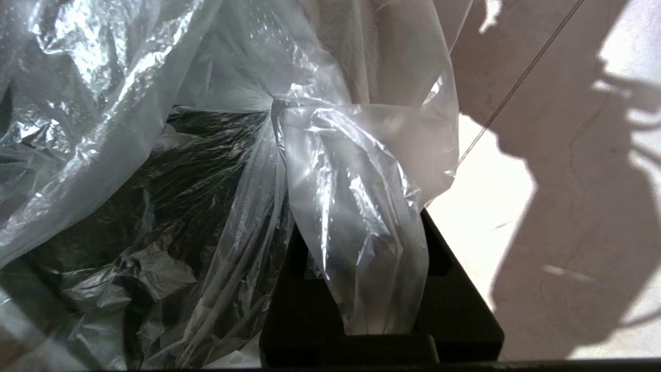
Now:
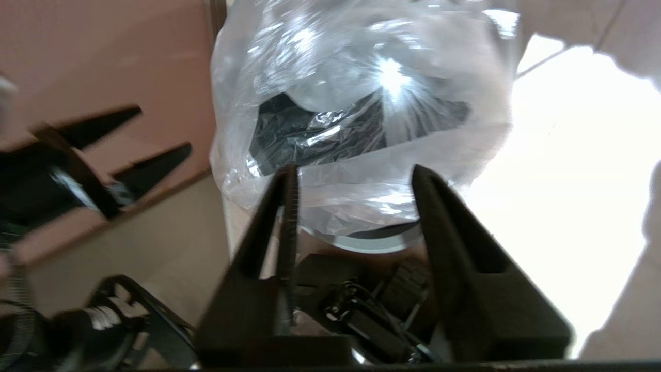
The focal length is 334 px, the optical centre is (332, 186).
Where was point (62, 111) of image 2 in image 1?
out of view
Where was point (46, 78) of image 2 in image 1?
out of view
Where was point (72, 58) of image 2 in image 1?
out of view
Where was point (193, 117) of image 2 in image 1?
out of view
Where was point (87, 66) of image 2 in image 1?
out of view
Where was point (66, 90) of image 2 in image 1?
out of view
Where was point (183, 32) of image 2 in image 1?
out of view
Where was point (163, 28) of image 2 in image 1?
out of view
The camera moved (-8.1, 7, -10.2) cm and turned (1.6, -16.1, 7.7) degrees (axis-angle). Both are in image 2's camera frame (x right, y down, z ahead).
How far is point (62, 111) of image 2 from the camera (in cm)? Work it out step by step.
Match in image 1: out of view, so can't triangulate
Depth: about 51.8 cm
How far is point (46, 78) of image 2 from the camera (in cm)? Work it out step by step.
Match in image 1: out of view, so can't triangulate
Depth: about 48.3 cm
